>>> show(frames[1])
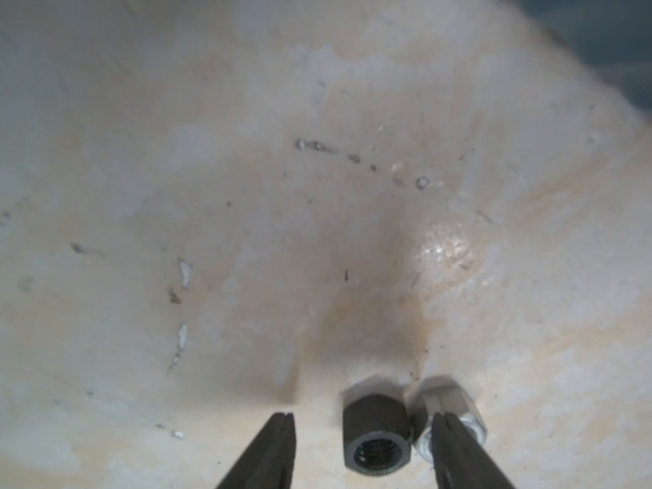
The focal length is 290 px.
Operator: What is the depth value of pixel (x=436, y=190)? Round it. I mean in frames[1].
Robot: 7 cm.
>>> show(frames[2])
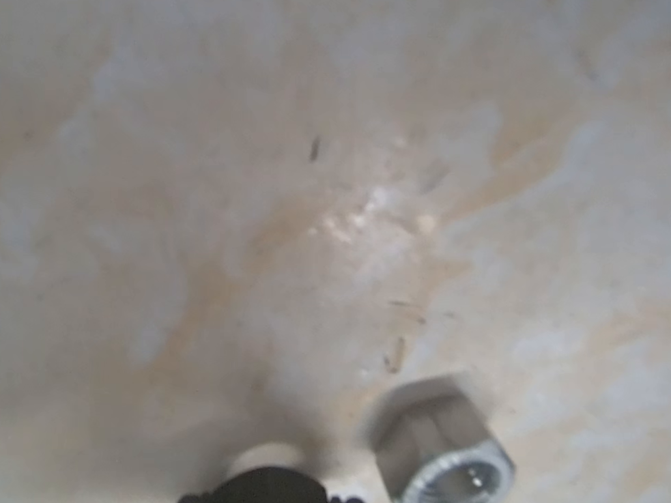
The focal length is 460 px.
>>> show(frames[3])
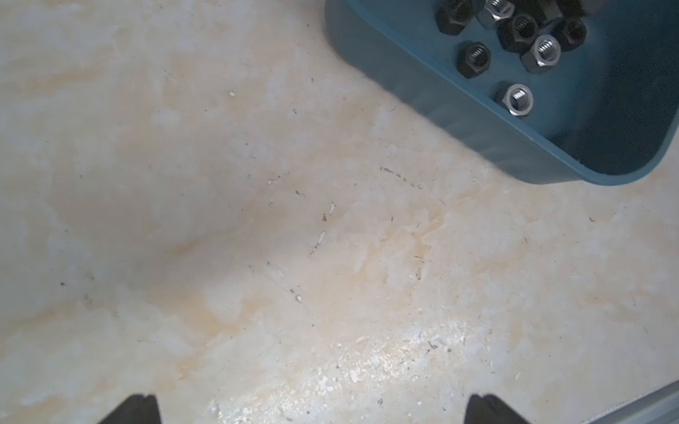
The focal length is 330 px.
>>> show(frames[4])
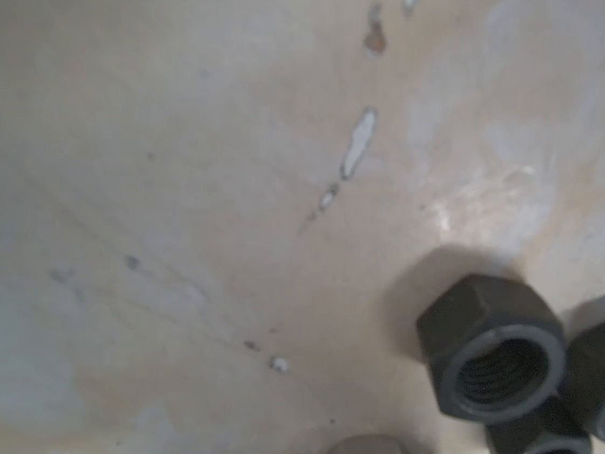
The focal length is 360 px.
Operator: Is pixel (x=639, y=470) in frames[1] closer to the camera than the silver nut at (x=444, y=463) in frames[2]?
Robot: No.
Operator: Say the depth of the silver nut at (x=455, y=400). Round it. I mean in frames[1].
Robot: 9 cm.
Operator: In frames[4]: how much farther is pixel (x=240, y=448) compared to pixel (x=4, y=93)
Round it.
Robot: 3 cm.
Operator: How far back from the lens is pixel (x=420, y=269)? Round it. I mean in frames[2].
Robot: 8 cm.
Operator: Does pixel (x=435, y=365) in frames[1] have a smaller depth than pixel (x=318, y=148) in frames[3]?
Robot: Yes.
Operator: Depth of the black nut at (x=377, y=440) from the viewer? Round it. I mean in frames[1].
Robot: 10 cm.
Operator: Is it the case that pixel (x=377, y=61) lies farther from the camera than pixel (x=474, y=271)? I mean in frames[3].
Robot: No.
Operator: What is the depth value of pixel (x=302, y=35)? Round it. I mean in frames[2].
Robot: 6 cm.
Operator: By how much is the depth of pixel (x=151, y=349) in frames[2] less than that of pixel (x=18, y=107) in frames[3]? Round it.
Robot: 12 cm.
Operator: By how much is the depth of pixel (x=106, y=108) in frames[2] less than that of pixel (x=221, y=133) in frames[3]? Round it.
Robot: 17 cm.
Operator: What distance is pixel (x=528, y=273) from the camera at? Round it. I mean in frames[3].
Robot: 28 cm.
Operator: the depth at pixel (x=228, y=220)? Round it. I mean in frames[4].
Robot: 6 cm.
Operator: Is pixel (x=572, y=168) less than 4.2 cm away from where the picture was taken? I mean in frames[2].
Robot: No.
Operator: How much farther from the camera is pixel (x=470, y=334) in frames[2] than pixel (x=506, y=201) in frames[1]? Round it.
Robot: 2 cm.
